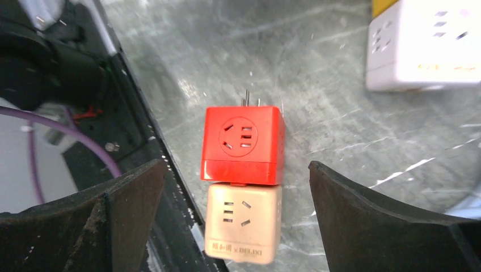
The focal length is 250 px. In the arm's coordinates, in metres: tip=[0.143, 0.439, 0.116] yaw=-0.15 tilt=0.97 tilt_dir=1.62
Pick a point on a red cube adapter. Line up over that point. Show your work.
Red cube adapter: pixel (244, 132)
Spot straight below the gripper: (250, 163)
Offset right in the image: about -0.005 m
Offset up in the image: about 0.022 m
Image right, in the arm's axes = (cos(yaw), sin(yaw)) = (cos(-0.15), sin(-0.15)) = (0.989, -0.149)
Image up, in the arm's axes = (-sin(yaw), cos(yaw)) = (0.149, 0.989)
Move = offset right * image right + offset up * image up = -0.005 * (0.989, -0.149) + 0.022 * (0.149, 0.989) = (-0.002, 0.023) m
Target = tip + move = (0.143, 0.439) + (-0.002, 0.023) = (0.141, 0.462) m
Distance to move = sqrt((-0.002)^2 + 0.023^2) = 0.023 m
Lined up before moving (within 0.02 m)? 0.023 >= 0.02, so no
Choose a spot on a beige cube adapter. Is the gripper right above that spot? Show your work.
Beige cube adapter: pixel (243, 223)
Spot straight below the gripper: (250, 163)
Offset right in the image: about -0.008 m
Offset up in the image: about -0.046 m
Image right, in the arm's axes = (cos(yaw), sin(yaw)) = (cos(-0.15), sin(-0.15)) = (0.989, -0.149)
Image up, in the arm's axes = (-sin(yaw), cos(yaw)) = (0.149, 0.989)
Move = offset right * image right + offset up * image up = -0.008 * (0.989, -0.149) + (-0.046) * (0.149, 0.989) = (-0.015, -0.044) m
Target = tip + move = (0.143, 0.439) + (-0.015, -0.044) = (0.128, 0.395) m
Distance to move = sqrt((-0.015)^2 + (-0.044)^2) = 0.046 m
Lined up (within 0.02 m)? 0.046 >= 0.02, so no
